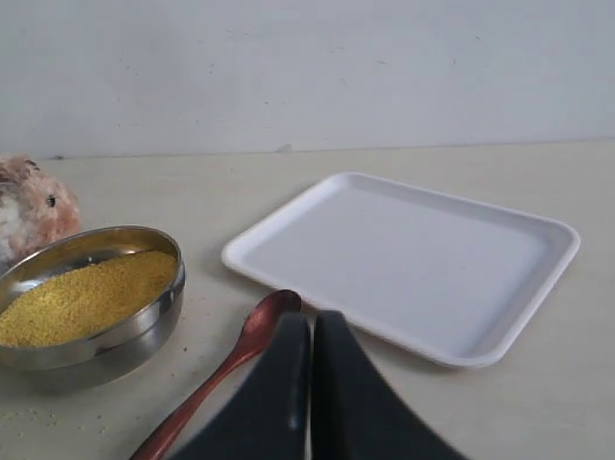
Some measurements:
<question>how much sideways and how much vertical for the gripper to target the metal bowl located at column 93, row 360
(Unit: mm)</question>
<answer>135 left; 148 down</answer>
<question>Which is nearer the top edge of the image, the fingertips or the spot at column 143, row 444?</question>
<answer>the fingertips</answer>
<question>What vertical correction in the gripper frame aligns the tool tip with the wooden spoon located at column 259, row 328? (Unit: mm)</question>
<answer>166 down</answer>
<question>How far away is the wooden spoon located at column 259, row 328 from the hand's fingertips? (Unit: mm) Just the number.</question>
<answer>314</answer>
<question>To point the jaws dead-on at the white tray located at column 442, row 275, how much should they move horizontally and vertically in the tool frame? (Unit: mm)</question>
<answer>105 right; 144 down</answer>
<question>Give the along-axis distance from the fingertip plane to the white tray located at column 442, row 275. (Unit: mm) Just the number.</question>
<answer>303</answer>
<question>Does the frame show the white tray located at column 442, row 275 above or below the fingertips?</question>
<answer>above</answer>
